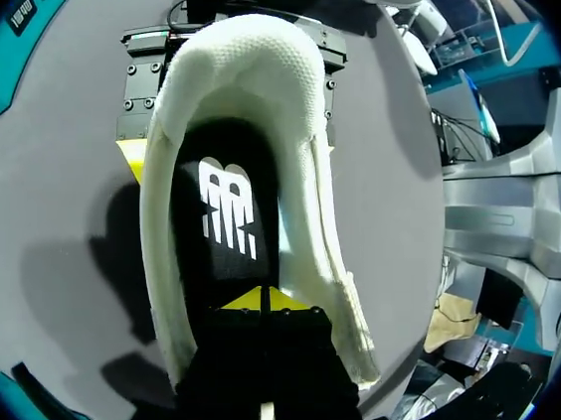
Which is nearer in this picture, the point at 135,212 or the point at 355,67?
the point at 135,212

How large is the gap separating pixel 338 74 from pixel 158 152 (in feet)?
0.704

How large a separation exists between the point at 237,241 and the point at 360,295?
0.164 meters

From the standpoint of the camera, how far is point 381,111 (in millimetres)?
215

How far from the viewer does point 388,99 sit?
0.727 feet

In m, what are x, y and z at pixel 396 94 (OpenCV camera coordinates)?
(0.163, -0.162, 0.230)

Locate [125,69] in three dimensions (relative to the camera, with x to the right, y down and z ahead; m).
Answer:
(-0.132, -0.123, 0.113)

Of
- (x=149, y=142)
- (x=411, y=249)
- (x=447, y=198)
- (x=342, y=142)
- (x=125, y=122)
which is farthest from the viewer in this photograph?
(x=447, y=198)

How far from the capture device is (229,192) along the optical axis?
110 millimetres

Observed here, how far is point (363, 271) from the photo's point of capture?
0.206m

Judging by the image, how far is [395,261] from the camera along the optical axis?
227 millimetres

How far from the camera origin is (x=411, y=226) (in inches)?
9.37

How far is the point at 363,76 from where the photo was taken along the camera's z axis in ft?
0.675

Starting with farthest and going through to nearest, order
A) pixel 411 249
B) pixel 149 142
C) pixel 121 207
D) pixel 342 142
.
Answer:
pixel 411 249, pixel 342 142, pixel 121 207, pixel 149 142

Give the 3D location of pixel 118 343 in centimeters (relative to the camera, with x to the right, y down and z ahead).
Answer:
(-14.1, 11.7, 11.5)

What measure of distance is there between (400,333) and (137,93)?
402 mm

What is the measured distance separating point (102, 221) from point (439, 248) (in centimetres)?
43.5

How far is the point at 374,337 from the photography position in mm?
223

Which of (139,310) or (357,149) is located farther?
(357,149)

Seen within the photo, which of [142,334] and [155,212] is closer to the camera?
[155,212]

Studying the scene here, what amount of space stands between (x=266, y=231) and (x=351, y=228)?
0.361 ft

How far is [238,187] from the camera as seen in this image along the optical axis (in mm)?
124

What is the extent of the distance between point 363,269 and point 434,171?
20.7cm
